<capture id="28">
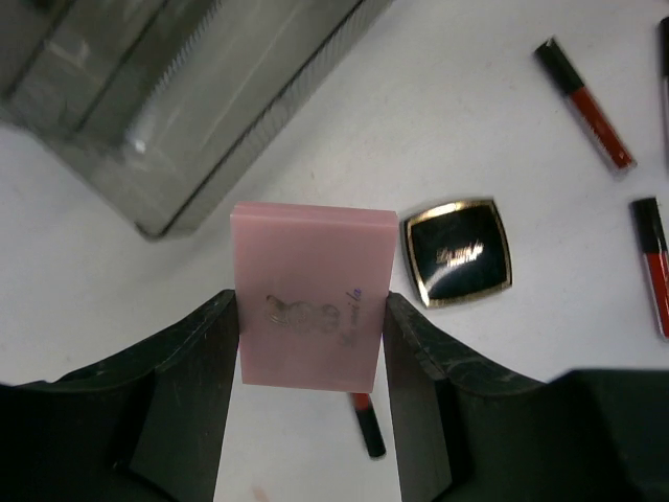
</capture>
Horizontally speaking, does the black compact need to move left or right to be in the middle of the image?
left
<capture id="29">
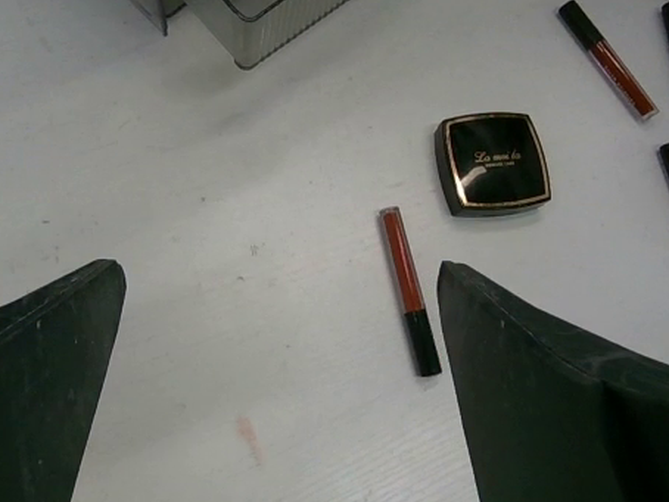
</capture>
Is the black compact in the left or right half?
right
